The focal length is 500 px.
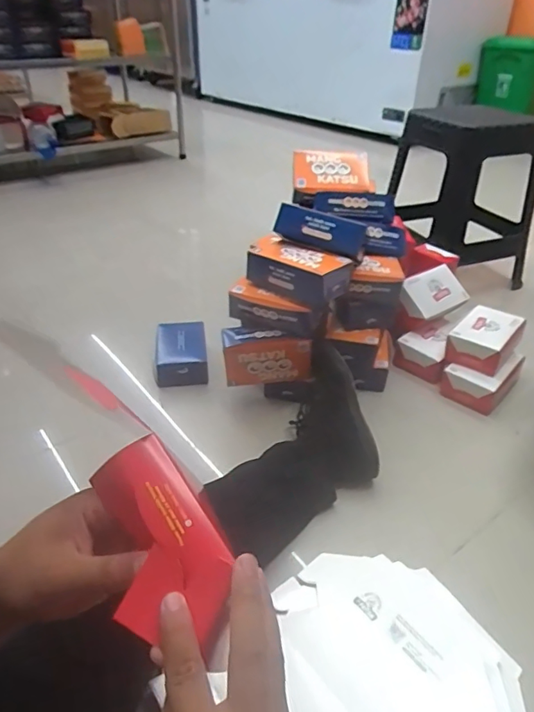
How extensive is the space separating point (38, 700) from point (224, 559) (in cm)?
32.3

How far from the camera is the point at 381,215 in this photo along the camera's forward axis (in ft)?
3.508

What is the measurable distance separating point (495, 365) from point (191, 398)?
63.6 centimetres

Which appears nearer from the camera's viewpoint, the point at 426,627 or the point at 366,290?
the point at 426,627

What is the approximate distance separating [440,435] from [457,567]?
0.287 m

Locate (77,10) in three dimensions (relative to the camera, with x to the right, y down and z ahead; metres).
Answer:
(-0.694, -1.269, 1.840)

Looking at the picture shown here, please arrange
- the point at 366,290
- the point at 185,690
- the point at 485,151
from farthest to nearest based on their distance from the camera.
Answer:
the point at 485,151 > the point at 366,290 > the point at 185,690

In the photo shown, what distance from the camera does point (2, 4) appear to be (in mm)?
1599

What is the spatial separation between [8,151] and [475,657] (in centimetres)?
217.3

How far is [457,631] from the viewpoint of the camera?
0.657m

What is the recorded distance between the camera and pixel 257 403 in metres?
1.062

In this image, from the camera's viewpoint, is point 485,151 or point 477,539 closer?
point 477,539

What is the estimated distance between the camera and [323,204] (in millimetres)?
1094

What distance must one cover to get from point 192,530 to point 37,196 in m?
2.272

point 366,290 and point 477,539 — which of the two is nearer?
point 477,539

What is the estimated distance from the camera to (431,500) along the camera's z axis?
2.845 ft

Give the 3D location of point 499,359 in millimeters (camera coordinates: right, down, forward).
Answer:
(475, 7, 1024)

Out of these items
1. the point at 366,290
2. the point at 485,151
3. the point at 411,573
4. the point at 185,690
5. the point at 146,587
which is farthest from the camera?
the point at 485,151

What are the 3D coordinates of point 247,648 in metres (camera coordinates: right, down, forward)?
(-0.011, 0.158, 0.271)

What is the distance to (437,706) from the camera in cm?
58.9

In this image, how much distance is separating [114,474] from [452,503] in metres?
0.693

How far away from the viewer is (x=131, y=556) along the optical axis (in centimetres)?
32.6

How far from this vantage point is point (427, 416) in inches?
41.27
